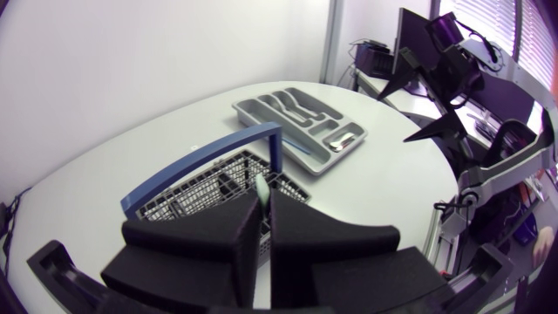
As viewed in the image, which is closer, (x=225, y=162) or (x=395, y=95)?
(x=225, y=162)

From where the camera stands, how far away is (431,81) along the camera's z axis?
20.1 centimetres

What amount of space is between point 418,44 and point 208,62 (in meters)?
1.233

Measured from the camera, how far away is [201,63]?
0.699 meters

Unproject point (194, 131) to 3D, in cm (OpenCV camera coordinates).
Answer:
(-23.8, -3.5, 58.7)

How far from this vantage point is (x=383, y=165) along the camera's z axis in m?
0.502

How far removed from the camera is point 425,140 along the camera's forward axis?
0.619 meters

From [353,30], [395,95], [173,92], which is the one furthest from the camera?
[353,30]

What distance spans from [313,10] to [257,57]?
517mm

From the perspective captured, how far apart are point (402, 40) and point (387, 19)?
1.204 m

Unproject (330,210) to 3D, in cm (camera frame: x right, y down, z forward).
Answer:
(12.6, 14.3, 38.5)

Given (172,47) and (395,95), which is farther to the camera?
(395,95)

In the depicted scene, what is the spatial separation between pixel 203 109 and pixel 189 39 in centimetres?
27.3

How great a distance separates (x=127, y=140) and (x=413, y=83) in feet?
5.638

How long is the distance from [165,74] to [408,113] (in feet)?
3.626

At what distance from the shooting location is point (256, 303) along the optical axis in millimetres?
233

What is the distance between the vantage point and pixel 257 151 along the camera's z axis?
1.732ft

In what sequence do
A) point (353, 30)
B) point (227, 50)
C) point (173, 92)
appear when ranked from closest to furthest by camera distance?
point (173, 92), point (227, 50), point (353, 30)

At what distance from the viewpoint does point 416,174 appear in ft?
1.549

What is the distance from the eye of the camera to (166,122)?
62.3 cm

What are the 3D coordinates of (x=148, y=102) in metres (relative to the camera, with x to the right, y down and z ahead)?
(-0.443, -0.145, 0.610)

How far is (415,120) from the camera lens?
0.853 m

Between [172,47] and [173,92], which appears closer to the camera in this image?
[172,47]
